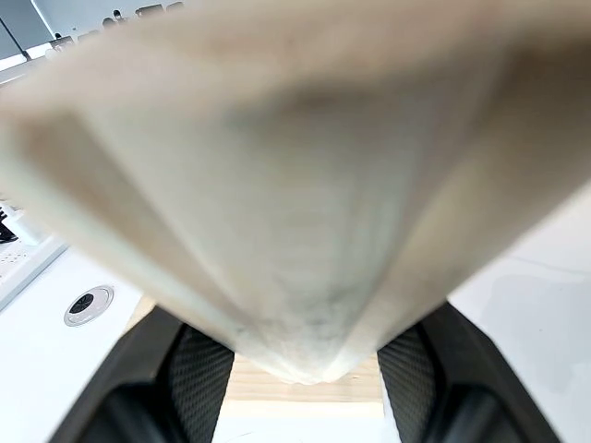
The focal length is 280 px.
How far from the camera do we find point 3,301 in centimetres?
36.5

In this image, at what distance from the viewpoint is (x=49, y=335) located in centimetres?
30.7

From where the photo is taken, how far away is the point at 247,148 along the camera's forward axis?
0.036 meters

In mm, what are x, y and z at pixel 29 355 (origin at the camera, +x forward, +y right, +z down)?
(292, -289, 120)

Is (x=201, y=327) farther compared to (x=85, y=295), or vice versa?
(x=85, y=295)

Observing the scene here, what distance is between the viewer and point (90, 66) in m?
0.049

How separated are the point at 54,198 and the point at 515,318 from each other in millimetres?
289

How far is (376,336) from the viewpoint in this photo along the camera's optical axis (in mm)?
66

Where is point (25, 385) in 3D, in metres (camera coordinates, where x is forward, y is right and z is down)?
(0.268, -0.270, 0.140)

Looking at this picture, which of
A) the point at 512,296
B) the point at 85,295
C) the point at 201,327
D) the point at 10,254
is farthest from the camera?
the point at 10,254

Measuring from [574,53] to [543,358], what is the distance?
0.800 ft

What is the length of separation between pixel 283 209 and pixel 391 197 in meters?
0.016

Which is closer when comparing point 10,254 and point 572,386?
point 572,386

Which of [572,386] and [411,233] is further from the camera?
[572,386]

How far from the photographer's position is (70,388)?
257 mm

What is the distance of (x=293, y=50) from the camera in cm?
4.0

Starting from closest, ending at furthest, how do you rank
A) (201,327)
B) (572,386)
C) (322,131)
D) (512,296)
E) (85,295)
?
(322,131)
(201,327)
(572,386)
(512,296)
(85,295)

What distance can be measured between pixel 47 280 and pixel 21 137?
45.6cm

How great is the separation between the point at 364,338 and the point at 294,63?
0.057 metres

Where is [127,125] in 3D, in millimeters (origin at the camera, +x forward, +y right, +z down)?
(40, -25, -16)

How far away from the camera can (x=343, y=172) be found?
0.122 ft

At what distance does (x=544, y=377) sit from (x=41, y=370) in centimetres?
44.1

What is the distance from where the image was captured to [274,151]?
0.036 meters
